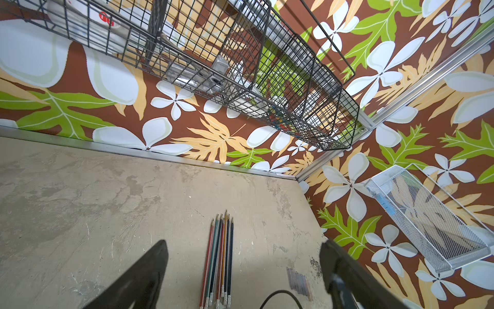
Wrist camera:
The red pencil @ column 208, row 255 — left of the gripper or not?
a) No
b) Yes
b
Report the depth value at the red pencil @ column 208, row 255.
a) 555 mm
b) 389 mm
b
